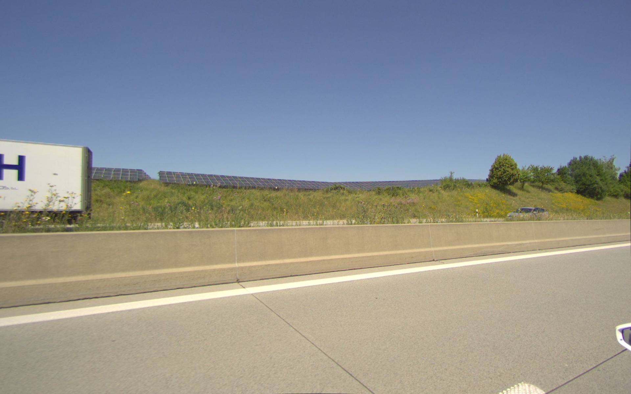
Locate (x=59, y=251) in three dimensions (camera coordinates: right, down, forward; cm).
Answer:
(-362, 70, 453)

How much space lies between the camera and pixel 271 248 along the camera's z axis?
6.15 metres

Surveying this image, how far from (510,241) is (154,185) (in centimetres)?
2840

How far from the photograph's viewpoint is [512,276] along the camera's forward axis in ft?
21.0

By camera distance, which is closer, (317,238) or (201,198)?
(317,238)

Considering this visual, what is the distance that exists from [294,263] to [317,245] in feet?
2.05

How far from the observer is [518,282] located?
235 inches

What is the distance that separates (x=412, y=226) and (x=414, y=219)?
65 cm

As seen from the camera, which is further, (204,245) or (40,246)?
(204,245)

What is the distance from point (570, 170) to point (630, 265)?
89.7 metres

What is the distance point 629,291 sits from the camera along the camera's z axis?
5.51m

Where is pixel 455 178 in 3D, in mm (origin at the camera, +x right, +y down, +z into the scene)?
(24572, -3632, 57670)

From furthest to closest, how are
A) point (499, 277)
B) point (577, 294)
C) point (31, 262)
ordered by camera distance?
1. point (499, 277)
2. point (577, 294)
3. point (31, 262)

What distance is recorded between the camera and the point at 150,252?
16.6 ft

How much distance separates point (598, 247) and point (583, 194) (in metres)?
83.0

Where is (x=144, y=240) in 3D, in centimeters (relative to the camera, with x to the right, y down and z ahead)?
(-276, 62, 514)

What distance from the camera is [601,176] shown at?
248ft

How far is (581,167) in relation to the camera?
75609mm

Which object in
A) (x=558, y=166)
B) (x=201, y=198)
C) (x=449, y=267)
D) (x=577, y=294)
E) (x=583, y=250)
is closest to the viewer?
(x=577, y=294)

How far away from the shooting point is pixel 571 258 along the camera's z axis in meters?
8.62

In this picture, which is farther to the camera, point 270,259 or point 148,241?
point 270,259

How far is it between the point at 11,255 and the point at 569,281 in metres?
9.08

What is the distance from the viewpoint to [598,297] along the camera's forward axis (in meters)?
5.14
